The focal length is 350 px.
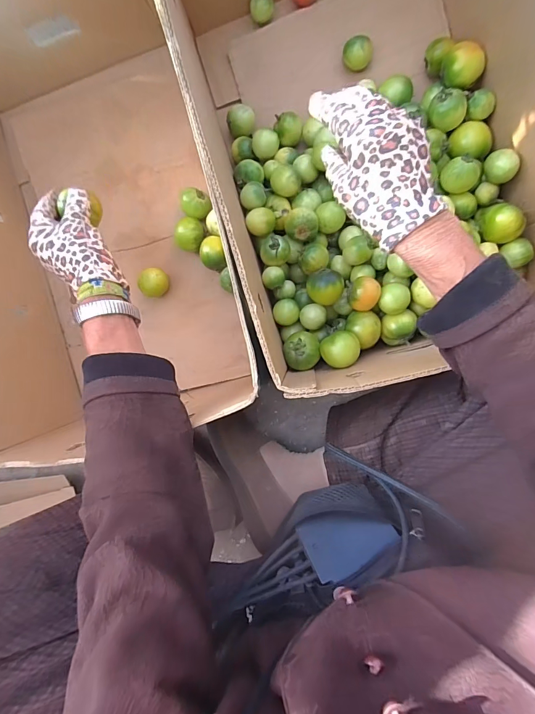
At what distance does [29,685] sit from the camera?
257mm

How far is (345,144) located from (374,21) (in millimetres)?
377

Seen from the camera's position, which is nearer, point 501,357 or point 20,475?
point 501,357

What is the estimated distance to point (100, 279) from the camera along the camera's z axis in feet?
1.140

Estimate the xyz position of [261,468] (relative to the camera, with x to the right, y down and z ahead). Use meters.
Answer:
(-0.008, 0.149, 0.470)

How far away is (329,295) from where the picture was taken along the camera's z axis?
437 mm

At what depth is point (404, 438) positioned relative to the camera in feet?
1.304

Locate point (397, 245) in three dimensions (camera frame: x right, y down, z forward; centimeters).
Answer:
(10.5, -9.0, 28.7)

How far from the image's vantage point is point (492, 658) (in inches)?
7.56

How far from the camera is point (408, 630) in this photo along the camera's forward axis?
211 mm

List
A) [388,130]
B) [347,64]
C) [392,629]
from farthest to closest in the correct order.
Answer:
1. [347,64]
2. [388,130]
3. [392,629]

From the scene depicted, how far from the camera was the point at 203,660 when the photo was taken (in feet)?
0.701

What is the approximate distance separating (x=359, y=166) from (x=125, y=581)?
33.1 cm

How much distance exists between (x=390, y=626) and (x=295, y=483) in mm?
241

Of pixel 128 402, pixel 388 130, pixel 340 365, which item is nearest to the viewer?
pixel 388 130

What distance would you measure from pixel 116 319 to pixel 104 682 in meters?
0.275

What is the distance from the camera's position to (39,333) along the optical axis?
0.548 m

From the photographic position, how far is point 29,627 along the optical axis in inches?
10.64

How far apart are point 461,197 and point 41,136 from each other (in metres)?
0.618

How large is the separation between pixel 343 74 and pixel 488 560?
2.039ft

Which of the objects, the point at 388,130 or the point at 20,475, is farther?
the point at 20,475

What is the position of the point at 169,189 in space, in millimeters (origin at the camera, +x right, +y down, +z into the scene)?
(-153, -260, 550)

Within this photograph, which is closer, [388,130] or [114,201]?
[388,130]
